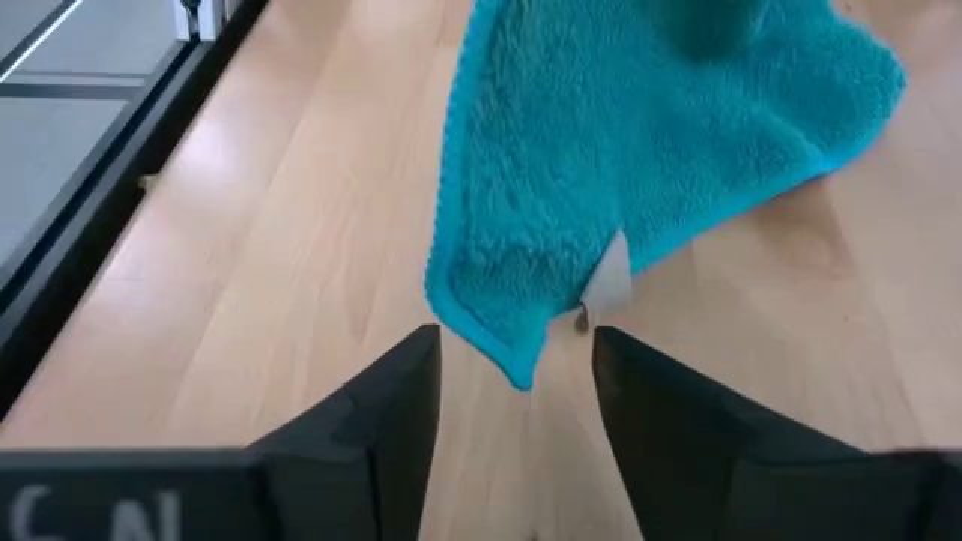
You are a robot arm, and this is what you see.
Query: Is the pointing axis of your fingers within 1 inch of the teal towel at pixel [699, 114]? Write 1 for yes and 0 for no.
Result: 0
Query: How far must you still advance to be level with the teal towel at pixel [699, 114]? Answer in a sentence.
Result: Projected onto the approach axis, the distance from the fingertips to the teal towel at pixel [699, 114] comes to 3 inches.
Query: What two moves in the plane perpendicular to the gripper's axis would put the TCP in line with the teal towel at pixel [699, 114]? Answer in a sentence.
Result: The alignment correction needed for the teal towel at pixel [699, 114] in the tool frame is 2 inches right and 2 inches up.
